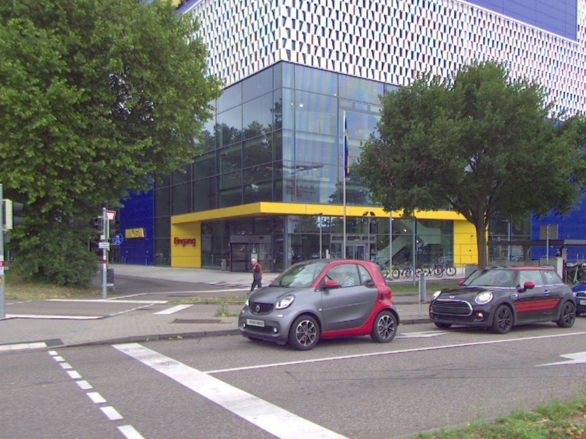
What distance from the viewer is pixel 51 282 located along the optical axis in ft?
80.4

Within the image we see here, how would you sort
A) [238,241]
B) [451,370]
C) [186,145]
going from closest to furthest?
[451,370], [186,145], [238,241]

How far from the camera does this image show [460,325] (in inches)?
508

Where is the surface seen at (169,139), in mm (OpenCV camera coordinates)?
(-6019, -3707, 26679)

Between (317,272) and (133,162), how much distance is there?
19.2 metres

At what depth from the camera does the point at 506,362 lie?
8164mm

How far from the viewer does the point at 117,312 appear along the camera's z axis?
15.0 m

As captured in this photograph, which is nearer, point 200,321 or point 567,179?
point 200,321

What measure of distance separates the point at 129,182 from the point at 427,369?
2104 centimetres

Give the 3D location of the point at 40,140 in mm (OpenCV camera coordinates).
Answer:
(-12330, -3710, 26392)

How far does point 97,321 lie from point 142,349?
15.1 feet

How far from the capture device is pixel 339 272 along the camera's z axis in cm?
1044

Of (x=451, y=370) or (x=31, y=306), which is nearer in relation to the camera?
(x=451, y=370)

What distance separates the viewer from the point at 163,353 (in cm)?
844

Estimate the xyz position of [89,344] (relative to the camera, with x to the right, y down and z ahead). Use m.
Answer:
(-3.64, 2.14, 9.47)

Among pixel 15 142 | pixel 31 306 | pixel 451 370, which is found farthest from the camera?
pixel 15 142

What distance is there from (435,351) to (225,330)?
4305 mm

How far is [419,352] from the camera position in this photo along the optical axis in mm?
8970

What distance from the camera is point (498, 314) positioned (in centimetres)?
1208

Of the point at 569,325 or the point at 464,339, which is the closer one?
the point at 464,339

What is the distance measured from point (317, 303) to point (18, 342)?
543 cm

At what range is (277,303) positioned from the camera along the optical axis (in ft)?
31.0

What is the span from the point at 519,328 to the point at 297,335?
576 centimetres
